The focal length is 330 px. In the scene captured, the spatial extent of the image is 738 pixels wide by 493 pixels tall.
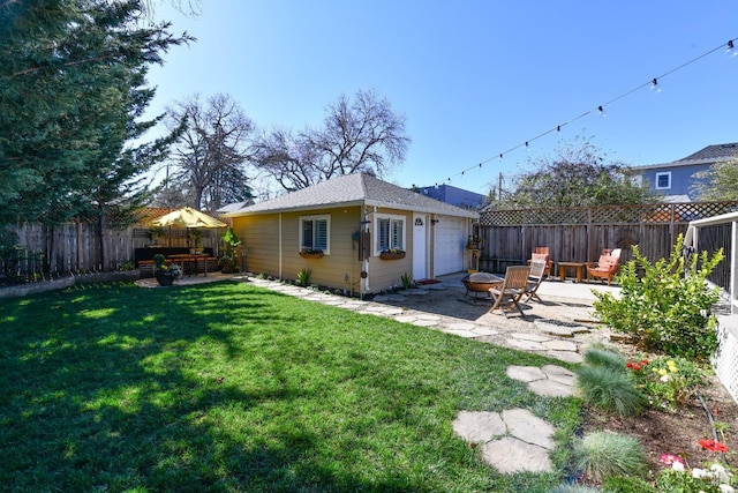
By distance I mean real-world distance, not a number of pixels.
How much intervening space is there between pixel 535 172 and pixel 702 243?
9050mm

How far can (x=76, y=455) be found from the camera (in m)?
2.03

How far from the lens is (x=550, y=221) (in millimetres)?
10961

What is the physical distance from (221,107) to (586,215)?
22.8m

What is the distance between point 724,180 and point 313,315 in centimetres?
1887

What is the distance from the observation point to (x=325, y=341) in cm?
420

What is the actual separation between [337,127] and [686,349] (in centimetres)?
2286

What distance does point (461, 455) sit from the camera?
2082mm

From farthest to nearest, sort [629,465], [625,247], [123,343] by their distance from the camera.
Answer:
[625,247] > [123,343] > [629,465]

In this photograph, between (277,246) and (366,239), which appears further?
(277,246)

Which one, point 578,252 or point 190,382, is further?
point 578,252

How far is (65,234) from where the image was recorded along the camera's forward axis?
9.17 meters

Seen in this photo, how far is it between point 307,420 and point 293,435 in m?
0.20

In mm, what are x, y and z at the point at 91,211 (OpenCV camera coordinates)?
(-7892, -984, 9320)

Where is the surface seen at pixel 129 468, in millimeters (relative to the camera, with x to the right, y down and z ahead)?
(-1400, 1295, 1916)

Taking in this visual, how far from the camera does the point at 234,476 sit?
1.88 m

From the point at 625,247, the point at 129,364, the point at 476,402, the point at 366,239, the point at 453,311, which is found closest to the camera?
the point at 476,402

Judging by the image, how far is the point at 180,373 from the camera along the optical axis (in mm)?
3232

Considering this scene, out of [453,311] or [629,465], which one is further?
[453,311]

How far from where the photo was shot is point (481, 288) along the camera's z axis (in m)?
6.86

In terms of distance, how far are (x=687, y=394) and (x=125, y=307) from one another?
788 centimetres

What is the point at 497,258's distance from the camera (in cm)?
1178

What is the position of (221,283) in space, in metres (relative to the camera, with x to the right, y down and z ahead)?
(-4.12, 1.03, 9.18)
